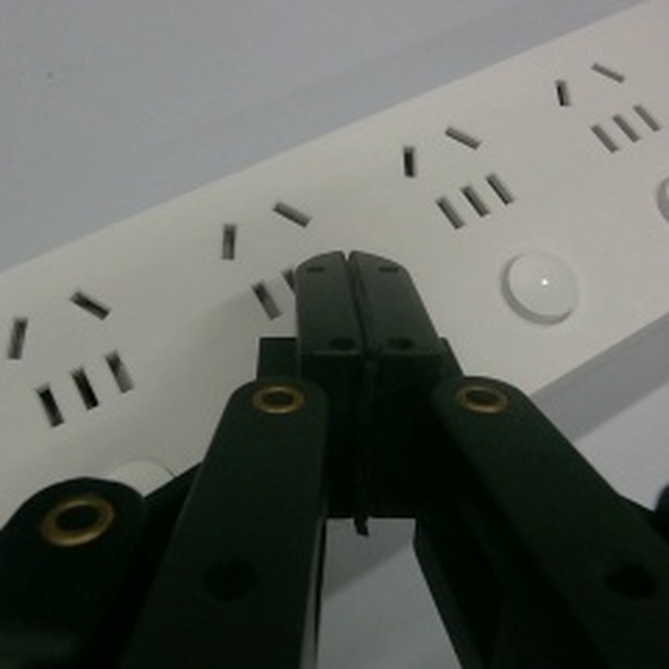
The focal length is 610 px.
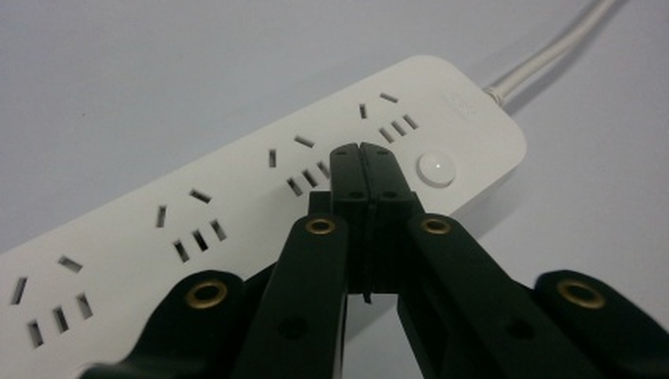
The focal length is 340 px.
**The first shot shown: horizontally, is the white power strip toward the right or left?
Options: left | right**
right

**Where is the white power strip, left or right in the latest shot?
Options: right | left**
left

